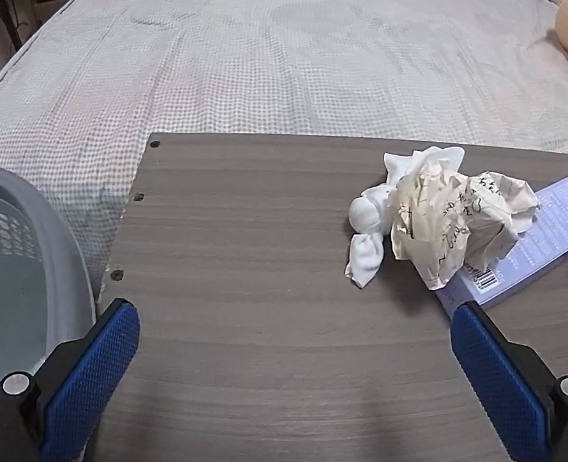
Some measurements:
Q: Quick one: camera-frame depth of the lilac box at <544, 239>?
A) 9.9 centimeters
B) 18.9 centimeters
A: B
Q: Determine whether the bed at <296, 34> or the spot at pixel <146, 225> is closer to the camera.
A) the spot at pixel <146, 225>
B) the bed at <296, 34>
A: A
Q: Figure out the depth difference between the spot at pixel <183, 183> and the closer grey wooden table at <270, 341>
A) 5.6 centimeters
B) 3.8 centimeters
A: A
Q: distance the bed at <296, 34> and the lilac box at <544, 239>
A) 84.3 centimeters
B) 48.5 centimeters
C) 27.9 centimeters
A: B
